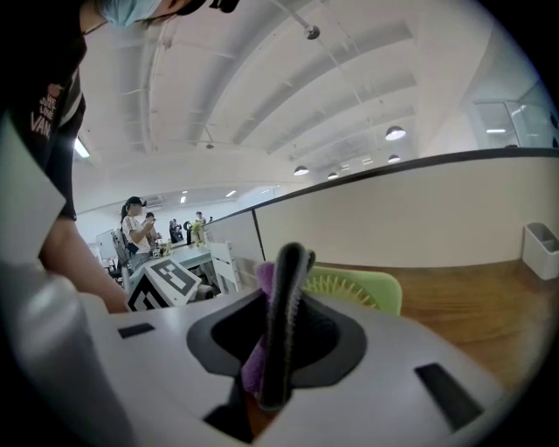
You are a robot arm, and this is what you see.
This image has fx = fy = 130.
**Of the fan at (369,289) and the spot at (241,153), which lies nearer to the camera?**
the fan at (369,289)

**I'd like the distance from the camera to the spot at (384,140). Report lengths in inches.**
approximately 149.9in

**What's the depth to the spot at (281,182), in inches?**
approximately 208.6in

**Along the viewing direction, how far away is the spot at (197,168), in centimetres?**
approximately 340.2cm

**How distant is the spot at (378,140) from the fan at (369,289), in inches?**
approximately 240.0in

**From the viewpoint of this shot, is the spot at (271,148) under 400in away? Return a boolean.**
true

